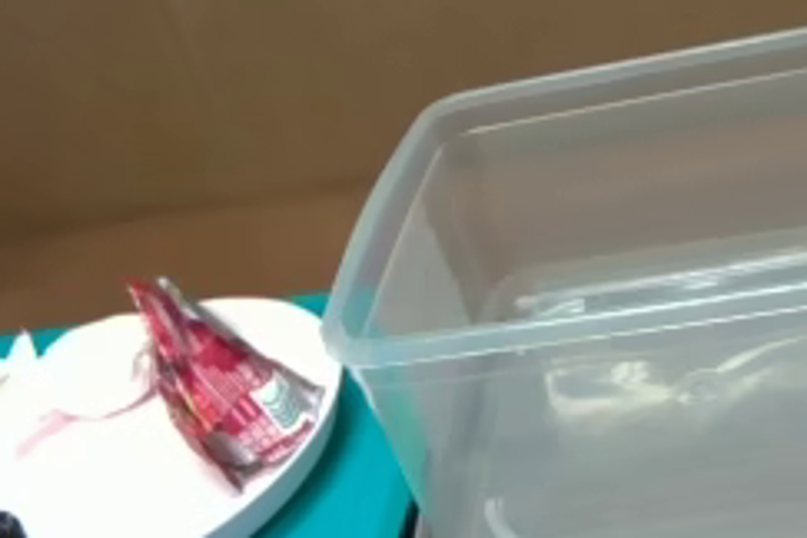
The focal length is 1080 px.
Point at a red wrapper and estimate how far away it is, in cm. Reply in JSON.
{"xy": [244, 403], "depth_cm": 43.8}
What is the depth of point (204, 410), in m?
0.441
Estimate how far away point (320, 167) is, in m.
0.666
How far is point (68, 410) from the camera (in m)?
0.466
